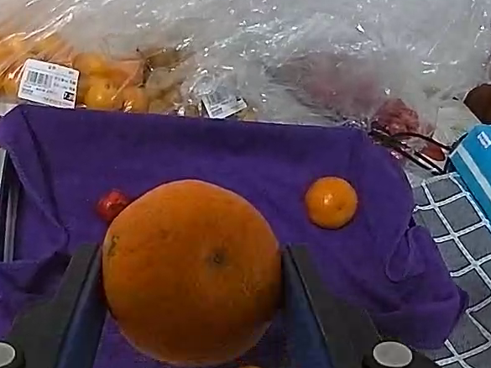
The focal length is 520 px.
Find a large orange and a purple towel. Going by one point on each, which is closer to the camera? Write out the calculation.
Large orange: at (189, 256), depth ≈ 10.0 cm
Purple towel: at (384, 264), depth ≈ 39.2 cm
Comparison: 10.0 < 39.2
Closer: large orange
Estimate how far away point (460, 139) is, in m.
0.592
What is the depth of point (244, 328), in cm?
10.1
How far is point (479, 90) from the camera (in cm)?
72.0
